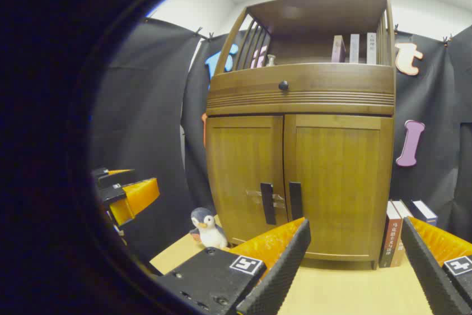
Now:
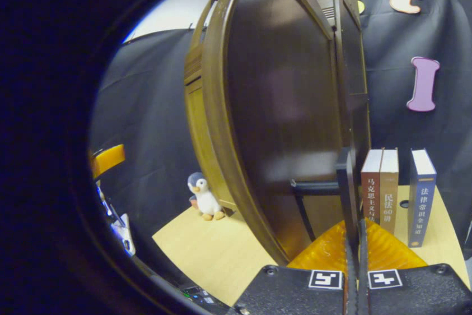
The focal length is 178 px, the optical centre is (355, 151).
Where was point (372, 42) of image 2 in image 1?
hidden
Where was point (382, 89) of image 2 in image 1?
hidden
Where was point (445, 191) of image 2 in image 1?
hidden
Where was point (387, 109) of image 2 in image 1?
hidden
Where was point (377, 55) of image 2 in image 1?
hidden
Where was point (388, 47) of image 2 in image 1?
hidden
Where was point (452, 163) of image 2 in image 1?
hidden
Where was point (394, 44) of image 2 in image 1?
hidden
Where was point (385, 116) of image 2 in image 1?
hidden
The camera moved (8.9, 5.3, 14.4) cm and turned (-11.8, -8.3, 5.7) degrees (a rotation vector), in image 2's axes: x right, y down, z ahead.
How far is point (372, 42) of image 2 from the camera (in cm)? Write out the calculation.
In image 1: hidden, so can't triangulate
Depth ~ 59.8 cm
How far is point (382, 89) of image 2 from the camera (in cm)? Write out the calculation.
In image 1: hidden, so can't triangulate
Depth ~ 66.4 cm
